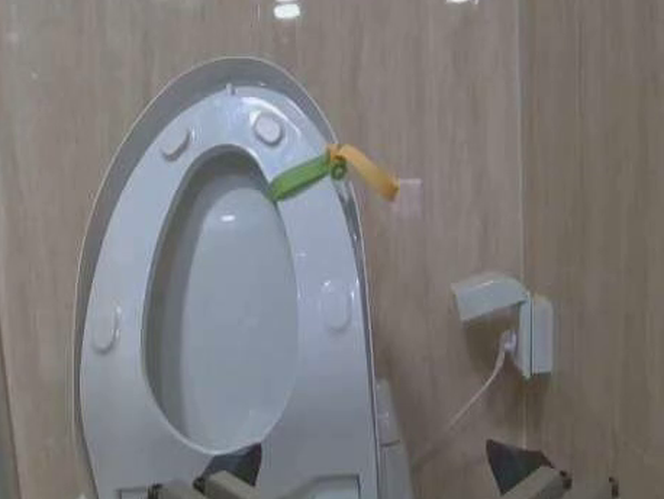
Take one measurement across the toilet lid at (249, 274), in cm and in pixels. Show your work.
True size ≈ 36.7 cm
Endpoints: (78, 287), (361, 267)
Size in the image = sqrt((361 - 78)^2 + (287 - 267)^2) = 284 px
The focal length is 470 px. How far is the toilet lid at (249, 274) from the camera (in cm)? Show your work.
Distance = focal length * true size / size in the image = 470 * 36.7 / 284 = 60.7 cm
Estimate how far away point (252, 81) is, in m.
0.653
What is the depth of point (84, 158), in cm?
92.1
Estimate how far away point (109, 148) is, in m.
0.915
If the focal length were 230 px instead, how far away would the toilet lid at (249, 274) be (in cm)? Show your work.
Distance = focal length * true size / size in the image = 230 * 36.7 / 284 = 29.7 cm
